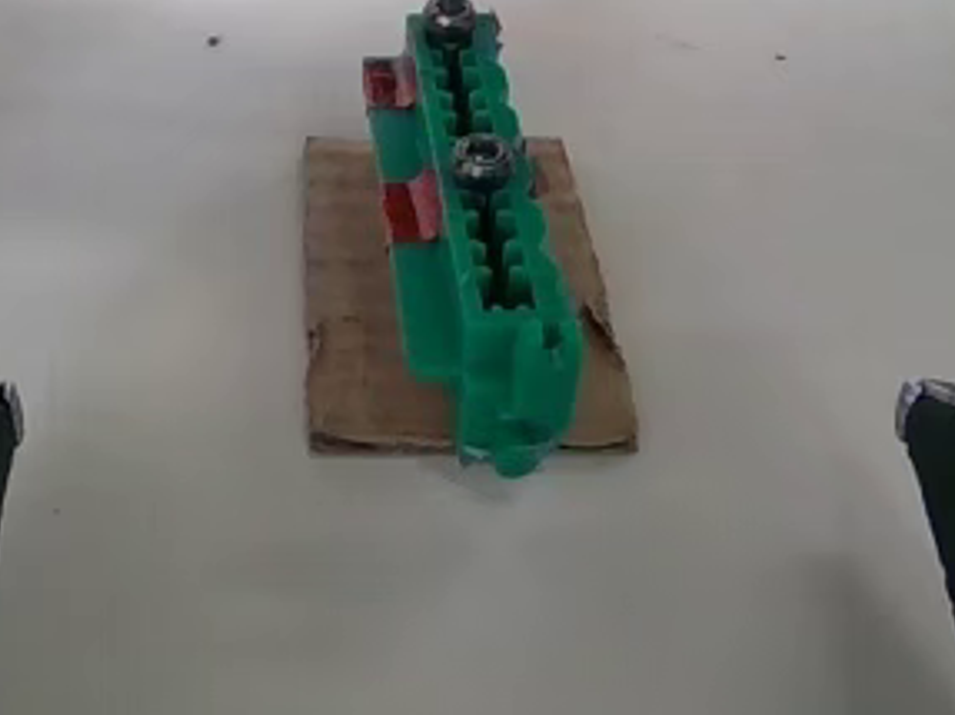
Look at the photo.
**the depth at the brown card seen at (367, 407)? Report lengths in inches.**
It's 4.4 inches away.

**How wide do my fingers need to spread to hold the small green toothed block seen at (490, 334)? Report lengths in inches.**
Around 0.6 inches across.

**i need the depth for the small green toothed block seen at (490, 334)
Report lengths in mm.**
Its depth is about 101 millimetres.

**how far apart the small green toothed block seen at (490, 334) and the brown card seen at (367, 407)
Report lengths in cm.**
About 1.5 centimetres.

